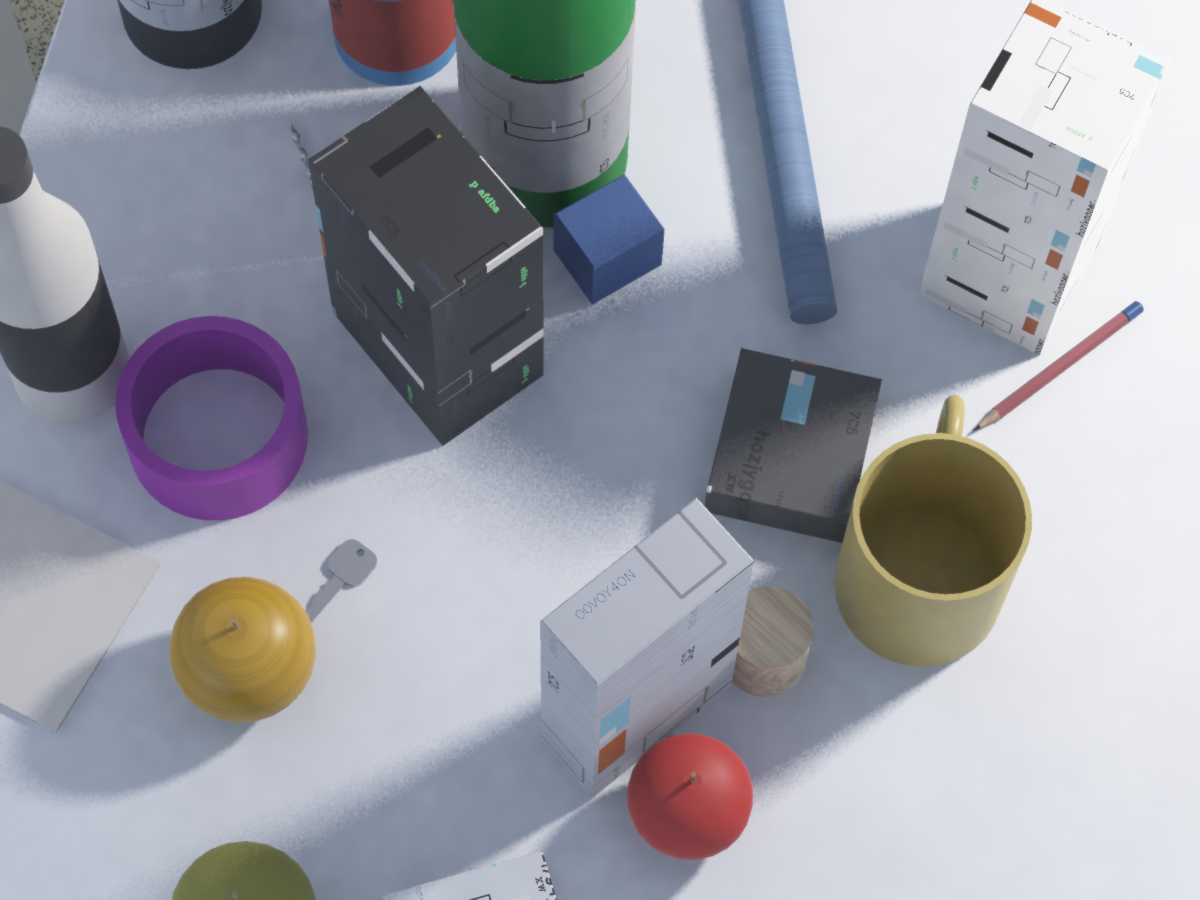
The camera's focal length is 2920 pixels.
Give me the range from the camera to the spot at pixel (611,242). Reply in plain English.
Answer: The distance between the lens and the spot at pixel (611,242) is 1.49 m.
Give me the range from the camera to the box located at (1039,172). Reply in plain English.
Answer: The distance between the lens and the box located at (1039,172) is 1.36 m.
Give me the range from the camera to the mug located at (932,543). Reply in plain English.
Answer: The distance between the lens and the mug located at (932,543) is 1.47 m.
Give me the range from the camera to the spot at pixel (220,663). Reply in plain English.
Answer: The distance between the lens and the spot at pixel (220,663) is 1.38 m.
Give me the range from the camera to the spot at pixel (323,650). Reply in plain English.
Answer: The distance between the lens and the spot at pixel (323,650) is 1.45 m.
